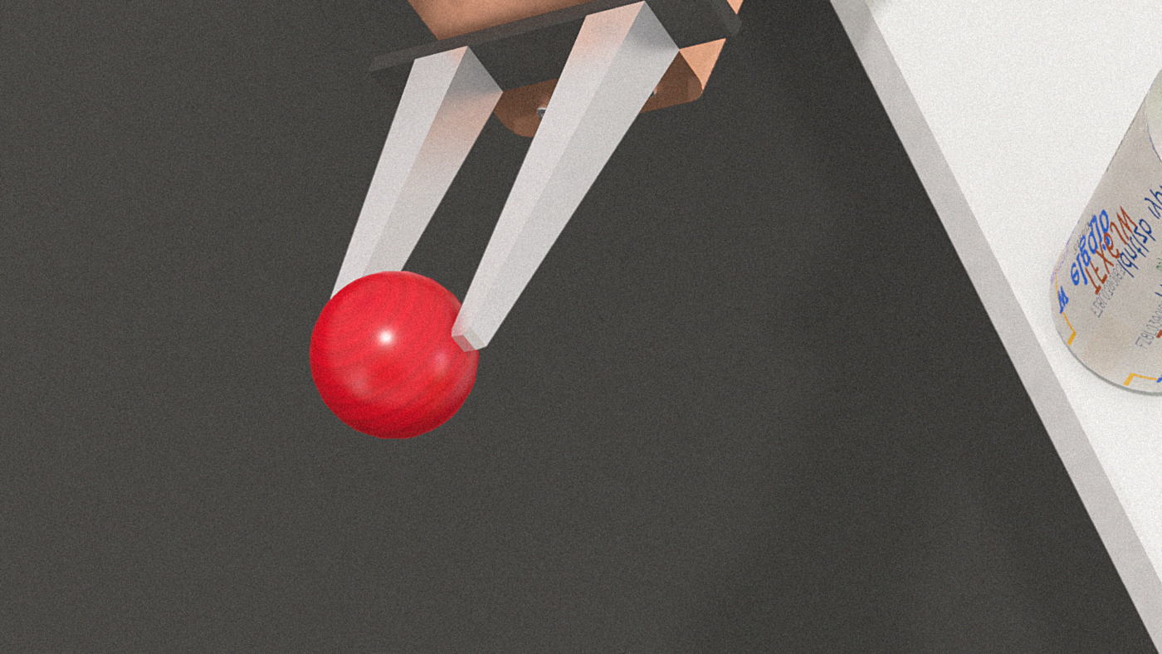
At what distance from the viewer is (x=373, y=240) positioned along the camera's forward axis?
0.67m

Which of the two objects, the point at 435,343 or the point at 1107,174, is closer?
the point at 435,343

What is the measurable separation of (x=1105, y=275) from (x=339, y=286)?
0.30 meters

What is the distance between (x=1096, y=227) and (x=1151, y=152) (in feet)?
0.18

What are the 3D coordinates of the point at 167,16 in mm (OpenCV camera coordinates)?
(-252, -190, 1647)

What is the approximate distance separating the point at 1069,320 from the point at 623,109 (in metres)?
0.28

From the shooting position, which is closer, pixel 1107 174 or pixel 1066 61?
pixel 1107 174

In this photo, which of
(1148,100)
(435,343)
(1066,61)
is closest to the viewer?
(435,343)

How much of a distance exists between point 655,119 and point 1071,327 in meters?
0.77

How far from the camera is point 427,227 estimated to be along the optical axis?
5.242ft

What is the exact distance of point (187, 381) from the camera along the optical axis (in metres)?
1.53

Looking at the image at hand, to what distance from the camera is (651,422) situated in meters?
1.55

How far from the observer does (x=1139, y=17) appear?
97.5cm

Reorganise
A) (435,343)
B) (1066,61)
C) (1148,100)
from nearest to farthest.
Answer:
(435,343) → (1148,100) → (1066,61)

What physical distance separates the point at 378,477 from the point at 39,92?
0.32m

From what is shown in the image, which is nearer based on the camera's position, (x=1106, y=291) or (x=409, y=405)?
(x=409, y=405)

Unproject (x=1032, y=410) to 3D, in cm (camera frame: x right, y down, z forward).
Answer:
(26.5, 4.9, 158.4)

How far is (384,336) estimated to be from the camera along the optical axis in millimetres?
620

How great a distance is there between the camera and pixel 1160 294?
84.7 centimetres

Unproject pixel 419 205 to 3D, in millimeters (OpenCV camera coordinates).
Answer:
(-41, -31, 684)

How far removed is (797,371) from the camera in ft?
5.18

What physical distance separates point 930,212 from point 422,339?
3.448ft

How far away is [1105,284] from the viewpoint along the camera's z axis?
0.86 m
